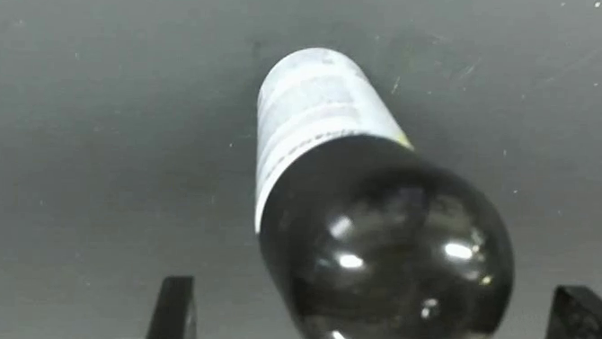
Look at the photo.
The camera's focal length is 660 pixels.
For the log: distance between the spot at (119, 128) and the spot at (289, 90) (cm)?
My estimate is 10.8 centimeters.

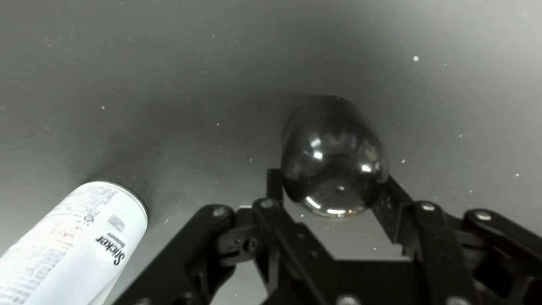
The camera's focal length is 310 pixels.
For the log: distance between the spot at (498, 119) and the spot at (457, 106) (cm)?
My estimate is 2.5 centimeters.

